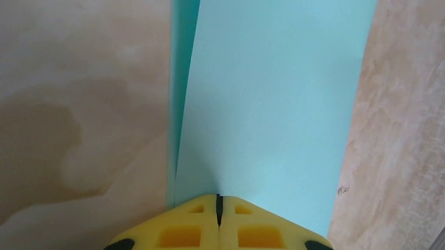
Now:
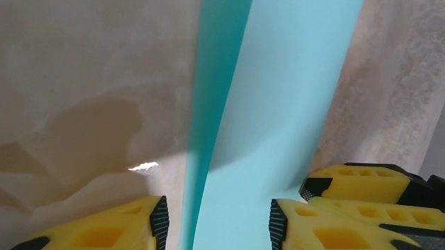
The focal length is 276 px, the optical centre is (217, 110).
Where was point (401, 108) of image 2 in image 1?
[440, 99]
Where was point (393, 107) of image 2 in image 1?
[430, 99]
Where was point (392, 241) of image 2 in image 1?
on the gripper
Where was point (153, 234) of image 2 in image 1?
on the gripper
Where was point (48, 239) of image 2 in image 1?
on the gripper
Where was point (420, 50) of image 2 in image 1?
out of view
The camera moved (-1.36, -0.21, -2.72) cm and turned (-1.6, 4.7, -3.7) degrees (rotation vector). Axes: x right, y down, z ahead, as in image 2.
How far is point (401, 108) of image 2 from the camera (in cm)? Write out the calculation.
Same point in image 1: (440, 99)
Lens distortion: small
Corrected for the turn = (440, 99) rotated by (1.6, -4.7, 3.7) degrees = (405, 105)
Disparity in x = 405 - 401 = 4 px, too small to triangulate
Depth by eye: about 28.7 cm
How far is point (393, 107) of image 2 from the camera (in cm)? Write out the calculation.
Same point in image 1: (430, 99)
Lens distortion: small
Corrected for the turn = (430, 99) rotated by (1.6, -4.7, 3.7) degrees = (397, 104)
Disparity in x = 397 - 393 = 4 px, too small to triangulate
Depth by eye: about 26.6 cm
